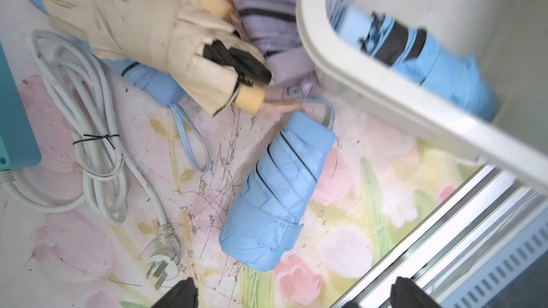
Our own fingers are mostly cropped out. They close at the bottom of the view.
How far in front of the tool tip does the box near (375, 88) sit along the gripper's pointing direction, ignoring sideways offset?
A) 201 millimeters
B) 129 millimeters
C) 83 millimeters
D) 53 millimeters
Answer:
D) 53 millimeters
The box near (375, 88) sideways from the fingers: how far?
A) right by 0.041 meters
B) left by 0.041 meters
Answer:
A) right by 0.041 meters
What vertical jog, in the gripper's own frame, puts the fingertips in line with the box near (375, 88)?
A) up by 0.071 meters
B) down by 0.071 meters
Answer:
A) up by 0.071 meters
